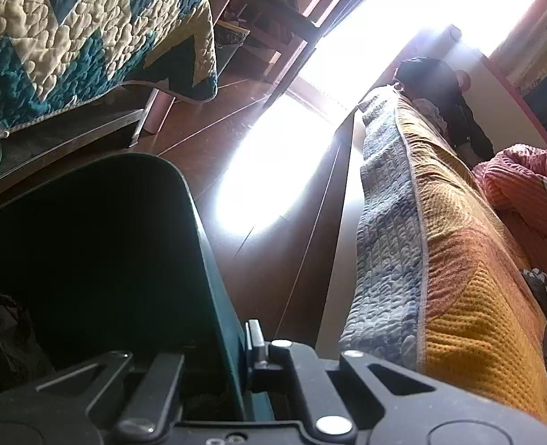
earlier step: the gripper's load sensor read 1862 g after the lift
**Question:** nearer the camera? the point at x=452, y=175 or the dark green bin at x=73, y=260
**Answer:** The dark green bin at x=73, y=260.

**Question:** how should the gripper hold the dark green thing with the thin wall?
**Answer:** pinch the thin wall gently, keep it steady

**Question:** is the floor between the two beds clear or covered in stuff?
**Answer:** the stretch of floor between them looks mostly clear.

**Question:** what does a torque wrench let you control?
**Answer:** it lets you control how tightly a bolt or nut gets turned.

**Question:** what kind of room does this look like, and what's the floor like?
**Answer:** it looks like a bedroom with a shiny brown floor.

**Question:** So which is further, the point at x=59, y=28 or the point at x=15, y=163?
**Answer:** The point at x=15, y=163.

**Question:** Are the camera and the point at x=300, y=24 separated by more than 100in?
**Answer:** No.

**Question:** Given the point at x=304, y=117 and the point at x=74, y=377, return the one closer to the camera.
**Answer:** The point at x=74, y=377.

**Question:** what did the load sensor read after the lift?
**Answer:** 1862 g

